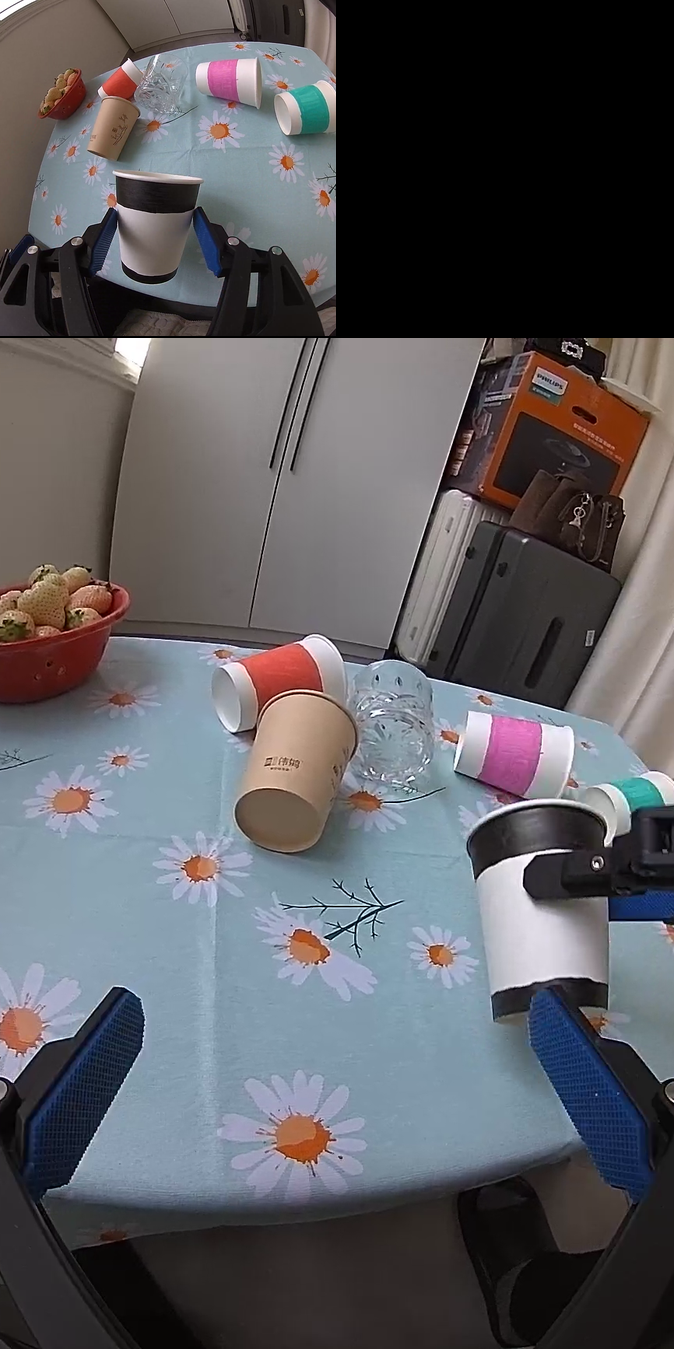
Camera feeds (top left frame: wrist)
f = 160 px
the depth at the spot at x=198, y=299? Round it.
The camera is 14 cm from the spot at x=198, y=299.
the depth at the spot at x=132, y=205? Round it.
The camera is 10 cm from the spot at x=132, y=205.
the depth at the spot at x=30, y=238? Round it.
The camera is 14 cm from the spot at x=30, y=238.
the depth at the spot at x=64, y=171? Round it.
The camera is 30 cm from the spot at x=64, y=171.
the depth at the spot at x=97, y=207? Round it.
The camera is 23 cm from the spot at x=97, y=207.
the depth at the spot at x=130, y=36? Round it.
The camera is 109 cm from the spot at x=130, y=36.
